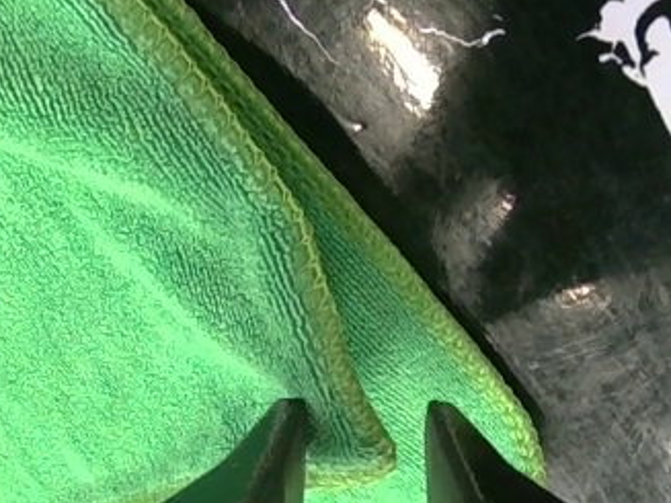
The picture puts point (374, 421) at a depth of 16.4 cm.
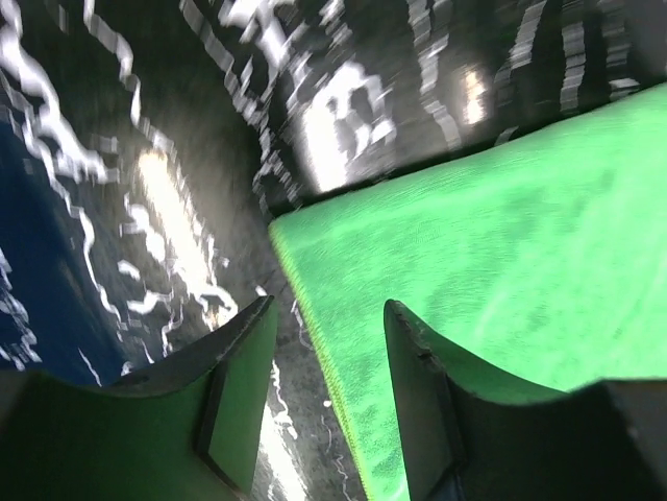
The picture puts point (235, 101) at a depth of 18.6 cm.
